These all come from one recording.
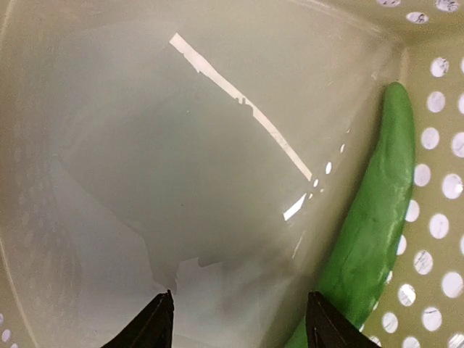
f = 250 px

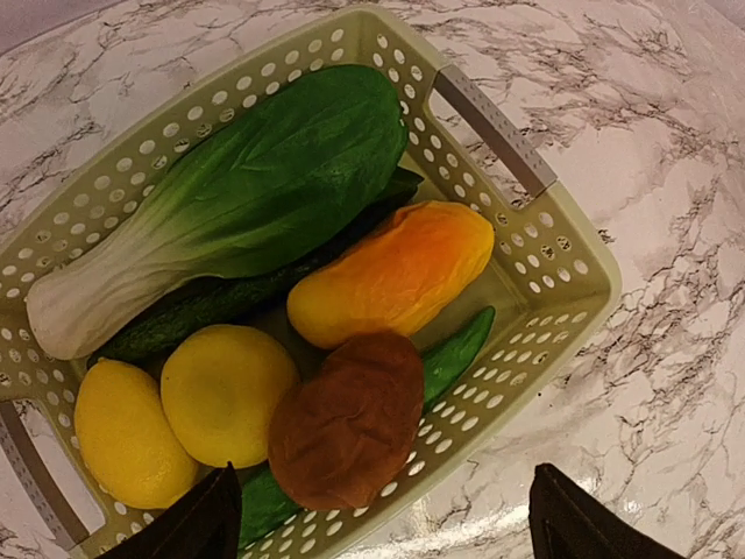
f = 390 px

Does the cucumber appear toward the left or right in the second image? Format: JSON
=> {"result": "left"}
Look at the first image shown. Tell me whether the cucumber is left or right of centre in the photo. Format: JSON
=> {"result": "right"}
